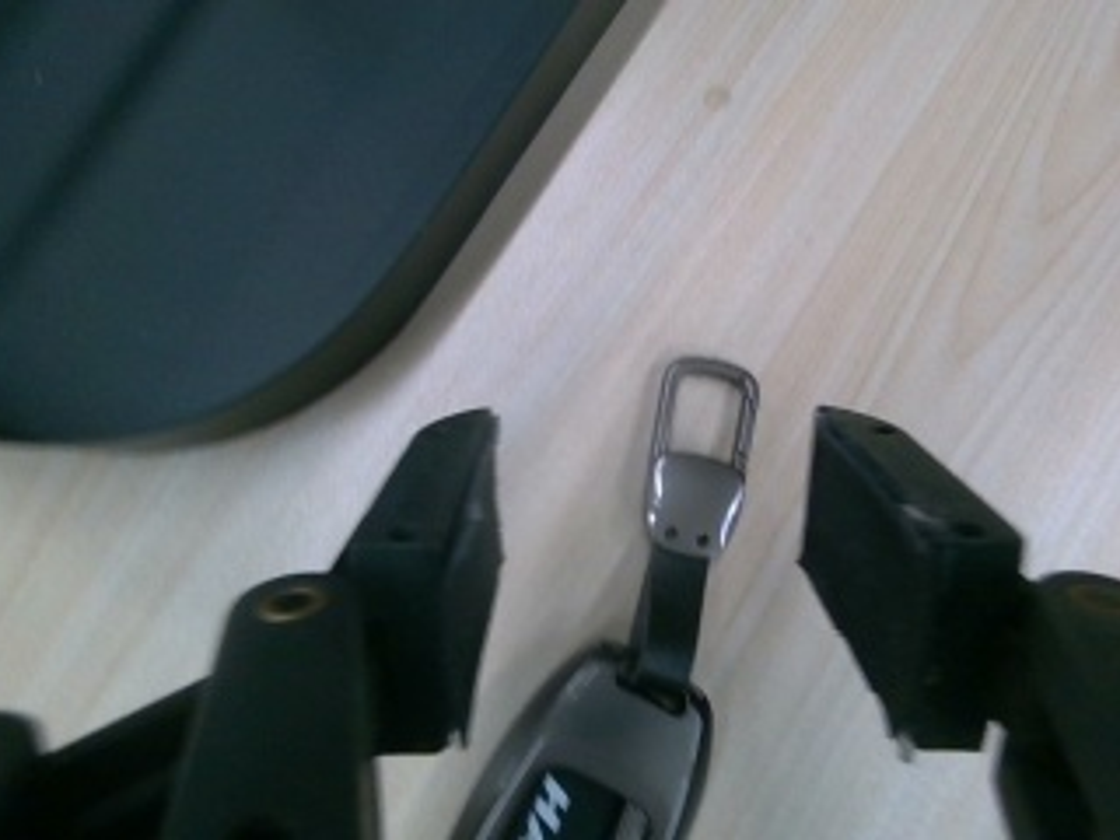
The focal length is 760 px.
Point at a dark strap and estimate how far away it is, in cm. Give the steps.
Pixel: (670, 603)
Endpoints: (656, 692), (677, 554)
Size in the image = √((677 − 656)² + (692 − 554)²) = 140 px
Physical size ≈ 2.7 cm
Depth = focal length × physical size / size in the image = 760 × 2.7 / 140 = 14.7 cm
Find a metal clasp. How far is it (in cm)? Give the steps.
Pixel: (698, 481)
Endpoints: (686, 551), (714, 361)
Size in the image = √((714 − 686)² + (551 − 361)²) = 192 px
Physical size ≈ 4.3 cm
Depth = focal length × physical size / size in the image = 760 × 4.3 / 192 = 17.0 cm
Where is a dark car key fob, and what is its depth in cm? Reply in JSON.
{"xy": [593, 778], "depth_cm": 14.3}
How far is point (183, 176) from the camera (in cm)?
16.9
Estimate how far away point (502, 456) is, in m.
0.166
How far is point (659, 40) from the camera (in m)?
0.178
